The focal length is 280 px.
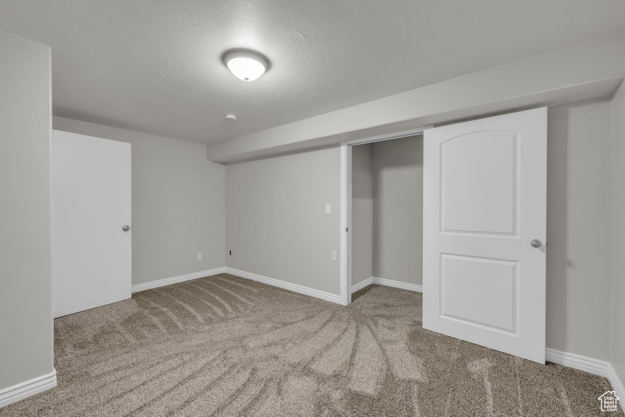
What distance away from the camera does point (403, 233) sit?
4.05m

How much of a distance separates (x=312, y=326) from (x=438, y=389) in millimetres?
1268

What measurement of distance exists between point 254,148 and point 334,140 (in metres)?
1.24

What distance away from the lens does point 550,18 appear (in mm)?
1527

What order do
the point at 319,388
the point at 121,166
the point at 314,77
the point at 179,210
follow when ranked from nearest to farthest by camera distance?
the point at 319,388 → the point at 314,77 → the point at 121,166 → the point at 179,210

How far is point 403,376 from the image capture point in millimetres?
1955

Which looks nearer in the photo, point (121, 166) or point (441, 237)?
point (441, 237)

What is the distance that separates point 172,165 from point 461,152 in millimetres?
3972

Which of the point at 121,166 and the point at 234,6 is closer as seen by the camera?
the point at 234,6

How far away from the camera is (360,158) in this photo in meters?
3.98

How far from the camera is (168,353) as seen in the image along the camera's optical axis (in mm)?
2260

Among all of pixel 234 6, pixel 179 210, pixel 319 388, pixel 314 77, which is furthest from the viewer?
pixel 179 210

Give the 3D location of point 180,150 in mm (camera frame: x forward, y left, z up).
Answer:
(4375, 2101, 922)

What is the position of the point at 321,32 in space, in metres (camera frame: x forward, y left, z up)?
(1.67, -0.06, 1.07)

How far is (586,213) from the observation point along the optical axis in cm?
201

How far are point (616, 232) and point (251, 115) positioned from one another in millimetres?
3277

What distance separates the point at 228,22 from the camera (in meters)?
1.58

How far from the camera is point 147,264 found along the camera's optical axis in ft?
13.2

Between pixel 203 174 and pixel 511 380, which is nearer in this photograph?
pixel 511 380

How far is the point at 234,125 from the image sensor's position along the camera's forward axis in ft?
11.7

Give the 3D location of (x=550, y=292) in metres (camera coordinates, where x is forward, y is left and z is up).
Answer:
(2.14, -1.85, -0.65)

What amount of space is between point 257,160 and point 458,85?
308 cm

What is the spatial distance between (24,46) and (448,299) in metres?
3.68
